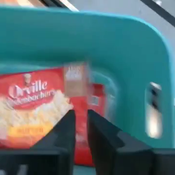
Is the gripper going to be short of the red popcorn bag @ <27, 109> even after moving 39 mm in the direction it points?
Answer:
Yes
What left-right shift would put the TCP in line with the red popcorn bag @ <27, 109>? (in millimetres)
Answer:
63 left
